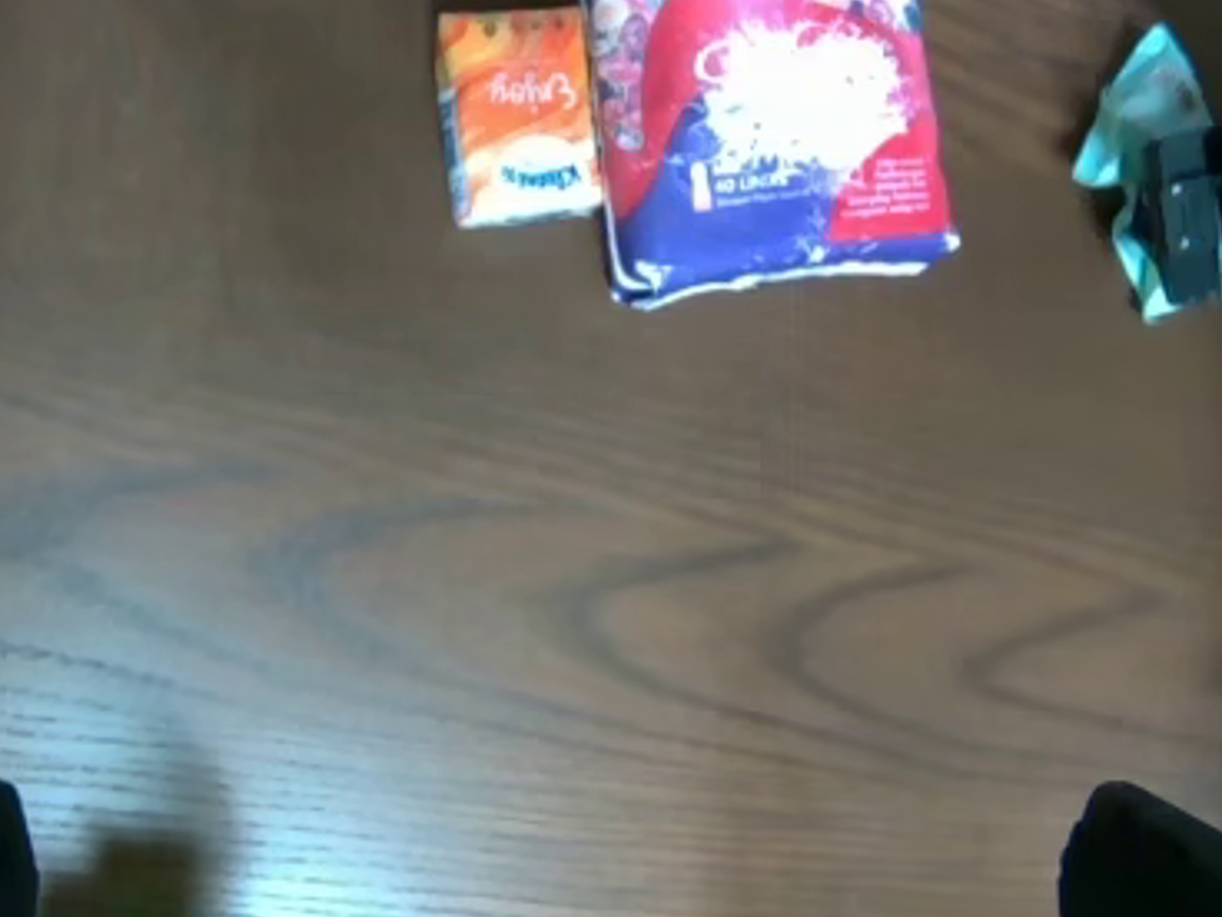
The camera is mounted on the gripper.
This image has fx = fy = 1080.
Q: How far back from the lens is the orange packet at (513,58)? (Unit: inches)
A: 15.3
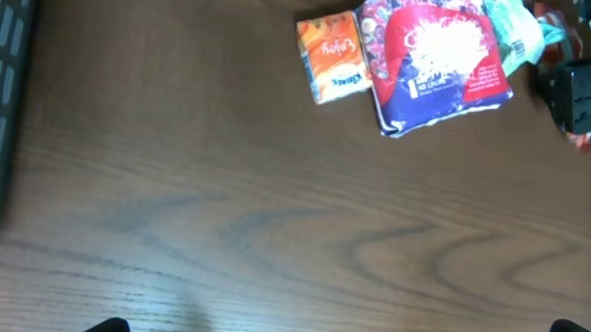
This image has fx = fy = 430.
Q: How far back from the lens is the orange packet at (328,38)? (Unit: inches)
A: 15.2
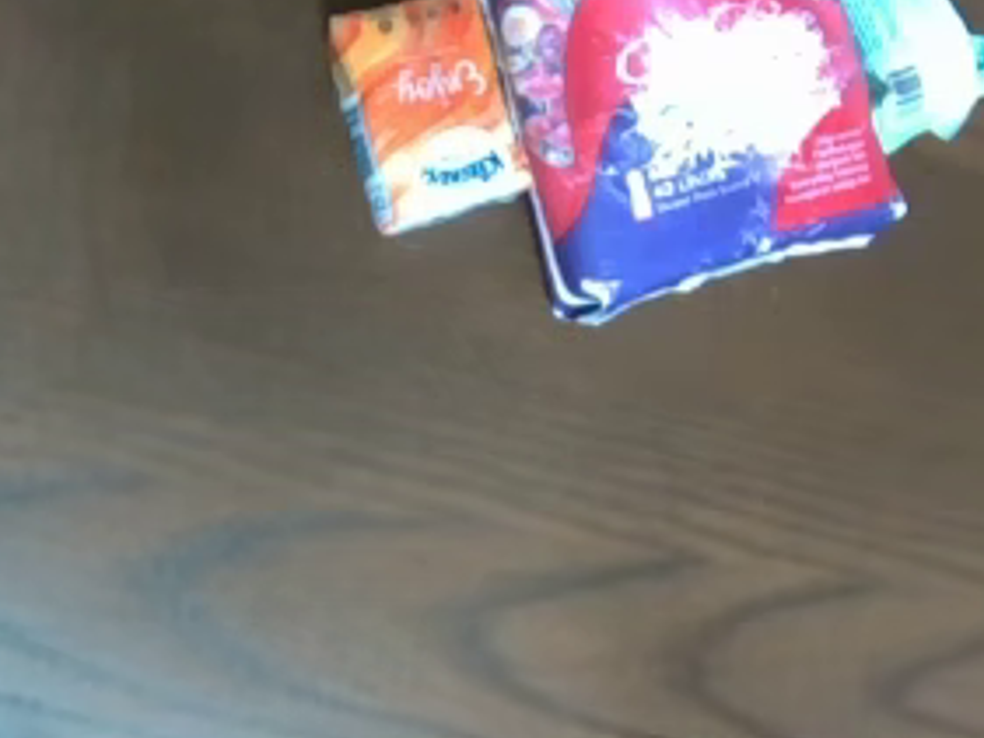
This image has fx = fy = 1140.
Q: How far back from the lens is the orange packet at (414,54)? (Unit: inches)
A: 15.2
